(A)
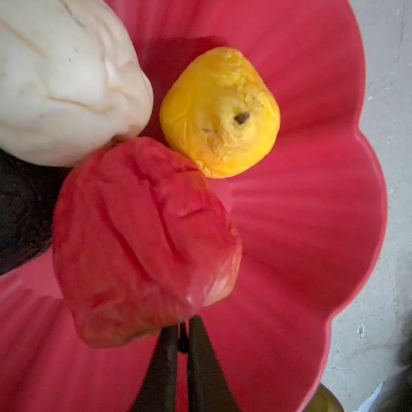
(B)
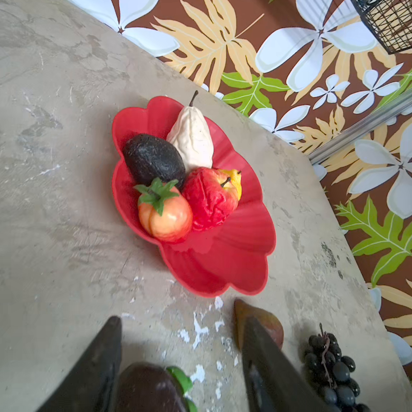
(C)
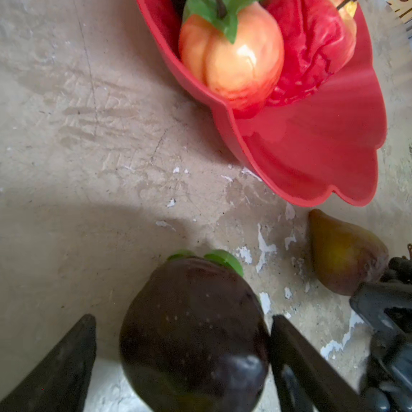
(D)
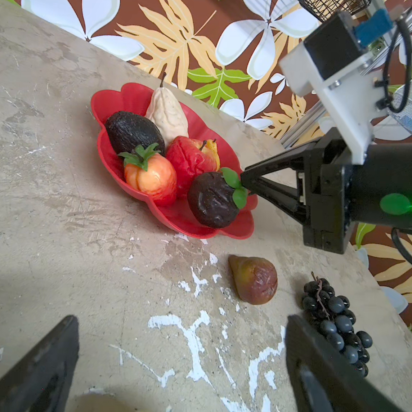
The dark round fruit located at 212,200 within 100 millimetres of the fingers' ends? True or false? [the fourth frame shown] false
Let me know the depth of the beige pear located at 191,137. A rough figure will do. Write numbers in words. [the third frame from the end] three hundred millimetres
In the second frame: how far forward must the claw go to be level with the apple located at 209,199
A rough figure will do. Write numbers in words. one hundred eighty millimetres
